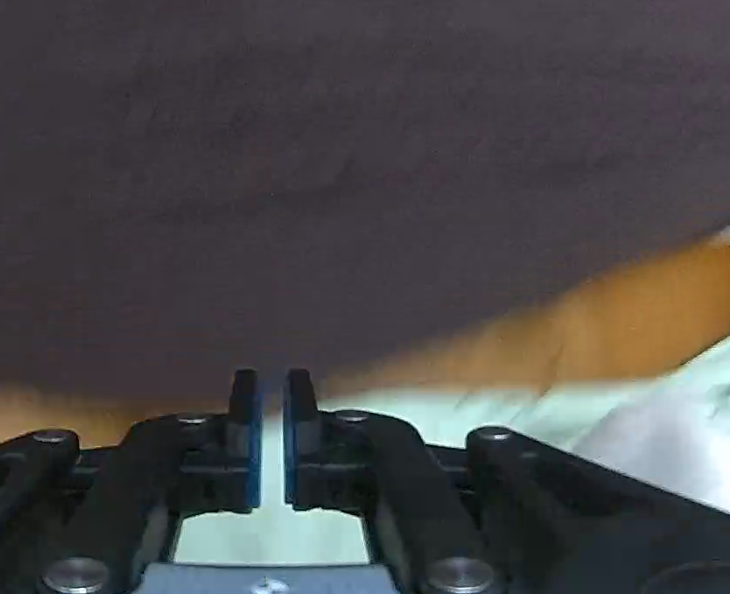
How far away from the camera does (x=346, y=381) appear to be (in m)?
0.230

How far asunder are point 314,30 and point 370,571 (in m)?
0.227

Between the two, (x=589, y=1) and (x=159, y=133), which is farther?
(x=589, y=1)

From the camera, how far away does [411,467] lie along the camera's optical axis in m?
0.093

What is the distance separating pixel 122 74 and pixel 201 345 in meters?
0.102

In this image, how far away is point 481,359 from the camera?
0.829 feet

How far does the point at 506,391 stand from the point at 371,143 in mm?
110

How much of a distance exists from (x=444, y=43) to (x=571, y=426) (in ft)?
0.561

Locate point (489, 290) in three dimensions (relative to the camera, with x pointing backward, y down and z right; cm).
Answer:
(-25.8, -0.2, 5.0)

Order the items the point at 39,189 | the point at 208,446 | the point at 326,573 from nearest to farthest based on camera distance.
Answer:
the point at 326,573, the point at 208,446, the point at 39,189

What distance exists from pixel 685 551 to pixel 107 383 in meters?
0.178

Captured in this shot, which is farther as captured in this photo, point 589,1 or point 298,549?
point 589,1

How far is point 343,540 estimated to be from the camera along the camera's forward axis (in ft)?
0.713

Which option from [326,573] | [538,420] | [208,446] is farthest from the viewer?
[538,420]

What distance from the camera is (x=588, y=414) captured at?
0.877 feet

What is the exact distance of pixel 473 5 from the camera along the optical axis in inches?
11.06

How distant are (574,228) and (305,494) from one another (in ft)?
0.701

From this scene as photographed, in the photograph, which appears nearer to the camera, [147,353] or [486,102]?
[147,353]

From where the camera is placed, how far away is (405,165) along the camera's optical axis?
0.826 ft

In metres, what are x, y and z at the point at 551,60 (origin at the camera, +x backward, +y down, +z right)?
(-0.293, -0.111, 0.093)

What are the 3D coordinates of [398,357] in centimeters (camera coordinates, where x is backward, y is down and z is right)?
(-23.9, 2.2, 1.2)

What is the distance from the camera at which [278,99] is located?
236 mm

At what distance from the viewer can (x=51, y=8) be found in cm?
20.7
